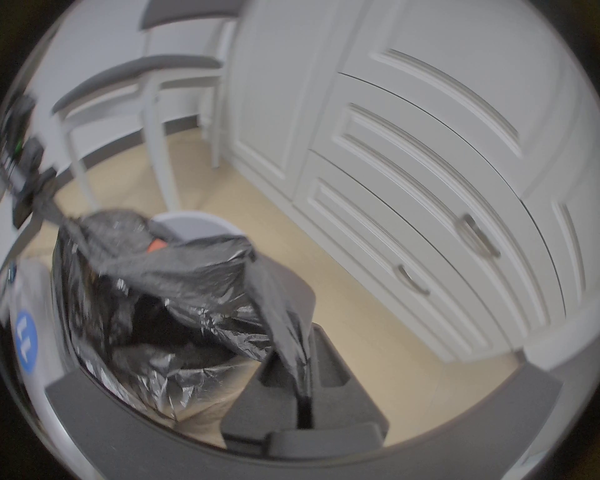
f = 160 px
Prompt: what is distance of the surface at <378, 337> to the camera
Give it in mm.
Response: Around 398 mm.

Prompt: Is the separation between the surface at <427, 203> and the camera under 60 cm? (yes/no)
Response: Yes.

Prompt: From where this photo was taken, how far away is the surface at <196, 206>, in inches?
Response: Around 19.6 in.

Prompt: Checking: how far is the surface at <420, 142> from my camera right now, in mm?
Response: Around 204 mm.

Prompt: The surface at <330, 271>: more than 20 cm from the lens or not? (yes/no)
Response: Yes.

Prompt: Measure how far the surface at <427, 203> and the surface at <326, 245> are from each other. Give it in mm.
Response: Around 313 mm.

